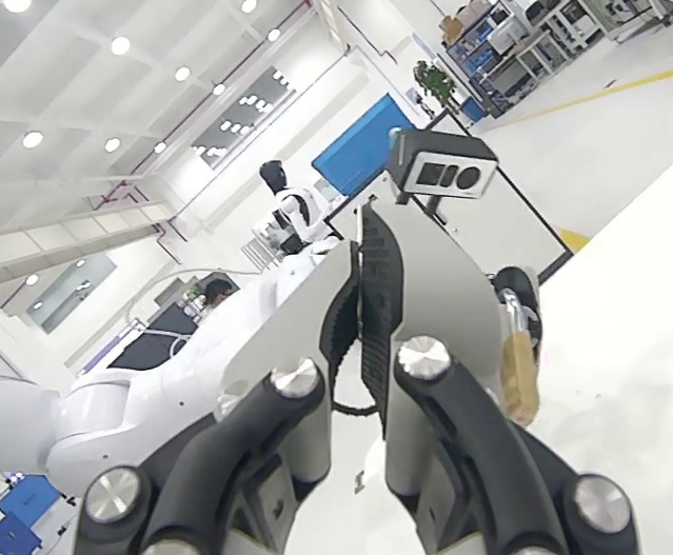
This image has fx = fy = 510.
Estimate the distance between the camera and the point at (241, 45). 6.22 metres
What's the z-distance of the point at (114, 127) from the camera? 5.62 metres
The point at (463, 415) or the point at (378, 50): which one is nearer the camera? The point at (463, 415)
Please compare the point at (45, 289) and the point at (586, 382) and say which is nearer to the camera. The point at (586, 382)
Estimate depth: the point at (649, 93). 3.15 metres
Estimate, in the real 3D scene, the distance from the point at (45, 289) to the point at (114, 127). 2.21 metres
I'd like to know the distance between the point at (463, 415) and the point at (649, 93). 3.88 metres
